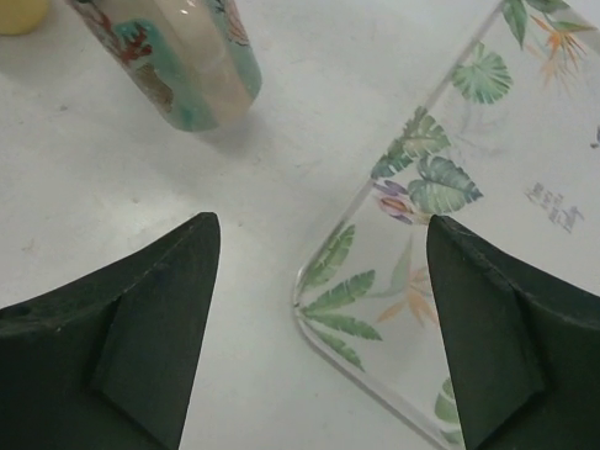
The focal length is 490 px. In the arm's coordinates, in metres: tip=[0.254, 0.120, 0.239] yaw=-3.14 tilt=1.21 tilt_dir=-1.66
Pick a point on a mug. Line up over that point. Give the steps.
Mug: at (206, 52)
Spot straight below the gripper: (252, 286)
Offset right in the image ≈ -0.044 m
Offset up in the image ≈ 0.100 m
Image right, in the arm's axes = (cos(yaw), sin(yaw)) = (cos(-3.14), sin(-3.14)) = (-1.000, -0.002)
Image up, in the arm's axes = (-sin(yaw), cos(yaw)) = (0.002, -1.000)
Move = offset right × image right + offset up × image up = -0.044 × (-1.000, -0.002) + 0.100 × (0.002, -1.000) = (0.044, -0.100) m
New position = tip + move = (0.254, 0.120) + (0.044, -0.100) = (0.298, 0.020) m
Distance to move = √(0.044² + (-0.100)²) = 0.109 m
Lined up already (within 0.02 m)? 0.109 ≥ 0.02, so no
